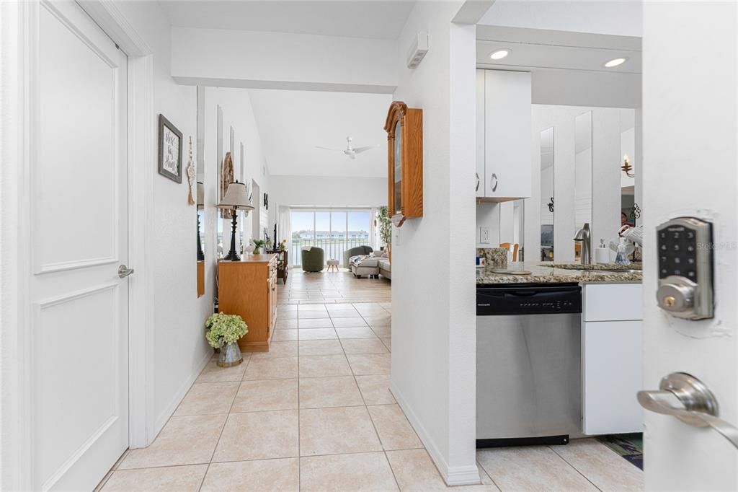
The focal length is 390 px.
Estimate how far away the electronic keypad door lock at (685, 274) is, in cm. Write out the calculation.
Edge pixels: (686, 216), (686, 320)
True span ≈ 13.5 cm
Span in pixels = 320 - 216 = 104 px
Depth = focal length · true span / span in pixels = 390 · 13.5 / 104 = 50.6 cm
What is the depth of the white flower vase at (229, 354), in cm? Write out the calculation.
Edge pixels: (217, 358), (242, 358)
True span ≈ 21.3 cm
Span in pixels = 242 - 217 = 25 px
Depth = focal length · true span / span in pixels = 390 · 21.3 / 25 = 332.3 cm
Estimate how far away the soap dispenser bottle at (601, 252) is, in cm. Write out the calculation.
Edge pixels: (602, 238), (602, 264)
True span ≈ 19.1 cm
Span in pixels = 264 - 238 = 26 px
Depth = focal length · true span / span in pixels = 390 · 19.1 / 26 = 286.5 cm
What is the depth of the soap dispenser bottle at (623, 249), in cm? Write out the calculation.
Edge pixels: (622, 237), (622, 265)
True span ≈ 20.1 cm
Span in pixels = 265 - 237 = 28 px
Depth = focal length · true span / span in pixels = 390 · 20.1 / 28 = 280.0 cm
